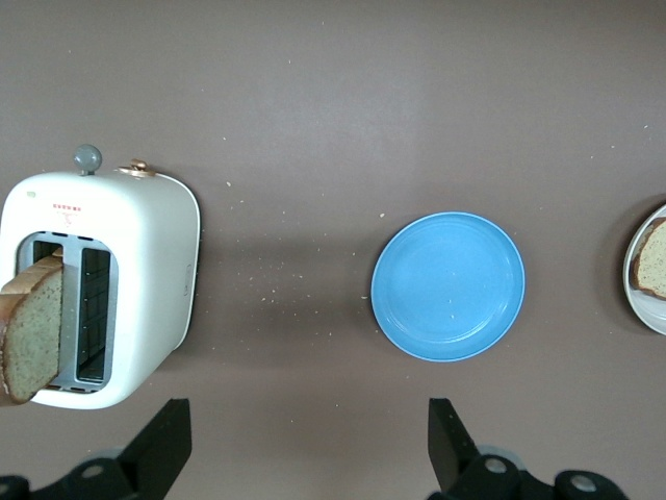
need to line the fingers up with the slice at (31,299), which way, left or right?
A. left B. right
Answer:
A.
Left of the end effector or right of it, where's the blue plate at (450,275)?
A. left B. right
Answer:
B.
Which direction, left or right, aligns the end effector with the toaster at (123,224)?
A. left B. right
Answer:
A.
